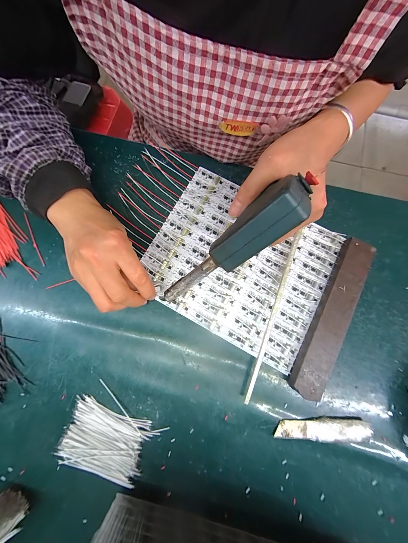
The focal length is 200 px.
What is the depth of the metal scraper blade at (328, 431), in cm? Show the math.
Endpoints: (274, 431), (373, 431)
True size: about 11.0 cm
Apparent size = 373 - 274 = 99 px
Distance = focal length * true size / apparent size = 200 * 11.0 / 99 = 22.2 cm
